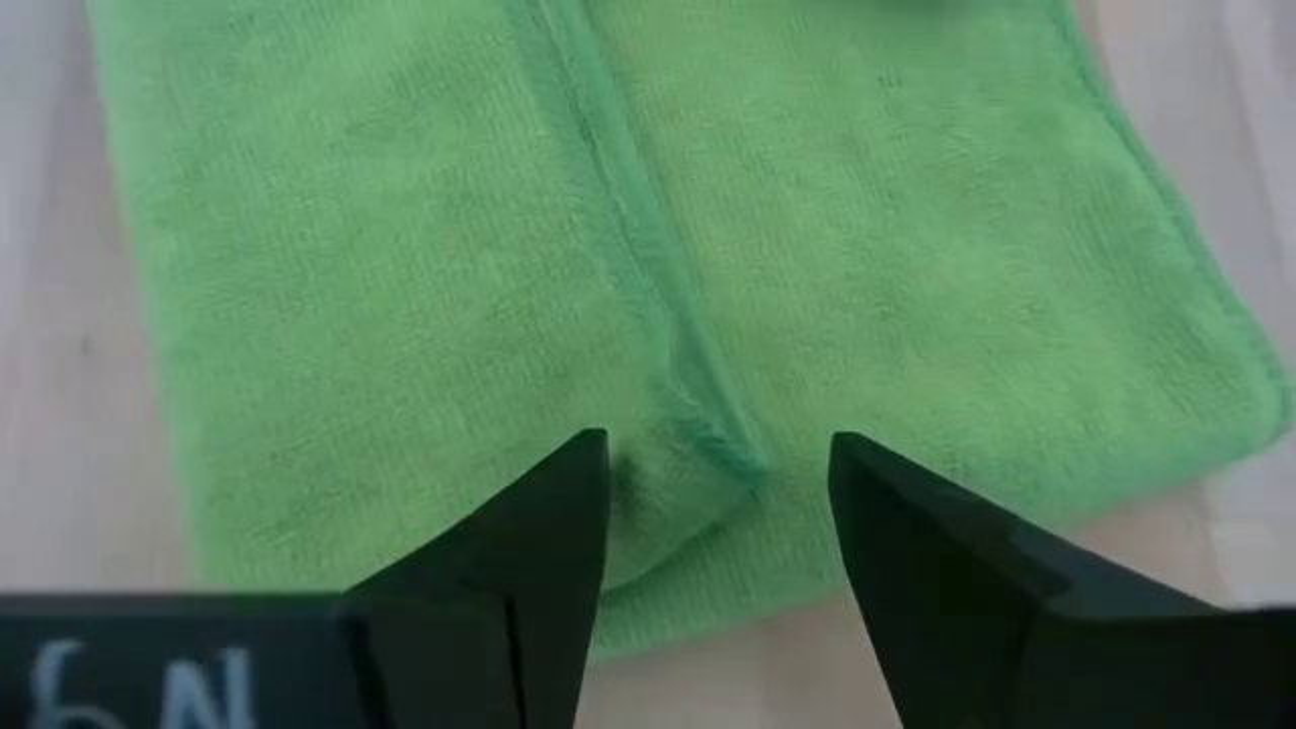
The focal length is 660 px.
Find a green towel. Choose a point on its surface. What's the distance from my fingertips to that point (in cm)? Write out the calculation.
Where the fingertips would meet: at (709, 476), depth: about 10.9 cm
Green towel: at (725, 229), depth: about 13.6 cm
Forward = object depth - fingertip depth = 13.6 - 10.9 = 2.7 cm
Right of the fingertips: about 0.6 cm
Down from the fingertips: about -4.6 cm
Straight-line distance = sqrt(forward^2 + right^2 + down^2) = sqrt(2.7^2 + 0.6^2 + (-4.6)^2) = 5.4 cm
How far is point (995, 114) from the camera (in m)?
0.147
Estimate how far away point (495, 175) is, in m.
0.133
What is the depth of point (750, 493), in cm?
12.3
